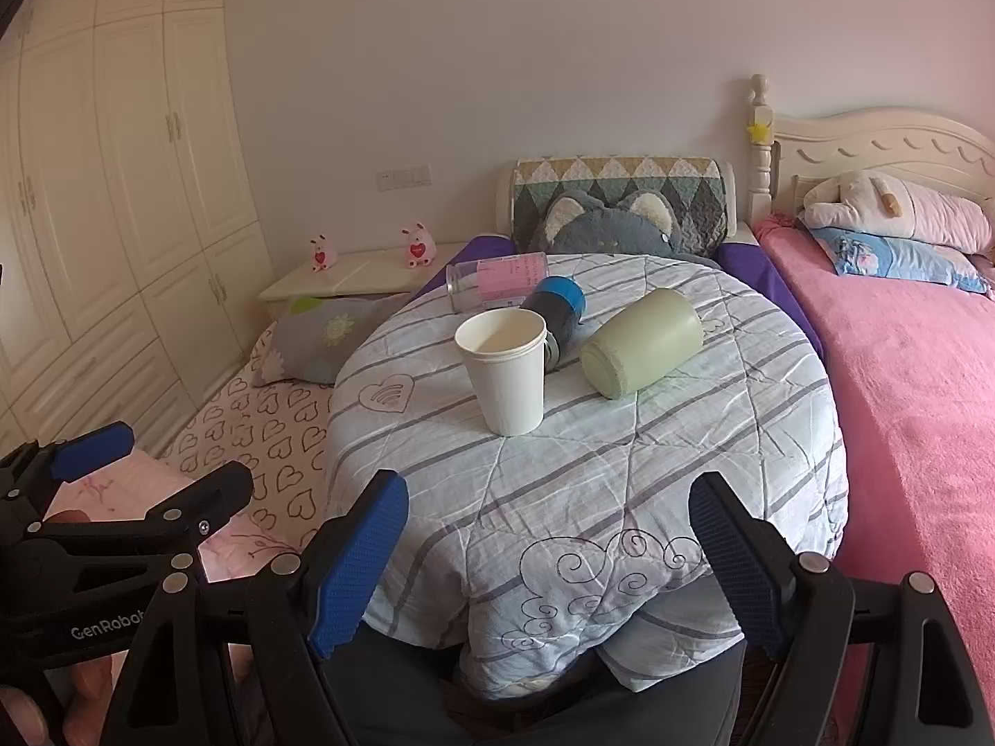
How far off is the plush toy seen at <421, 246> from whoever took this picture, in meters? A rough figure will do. 1.44 m
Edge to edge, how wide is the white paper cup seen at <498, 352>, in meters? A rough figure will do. 0.06 m
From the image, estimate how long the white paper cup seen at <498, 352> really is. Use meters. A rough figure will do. 0.11 m
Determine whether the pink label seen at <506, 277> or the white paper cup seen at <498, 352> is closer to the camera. the white paper cup
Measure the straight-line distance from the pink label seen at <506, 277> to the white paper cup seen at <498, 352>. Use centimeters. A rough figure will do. 25 cm
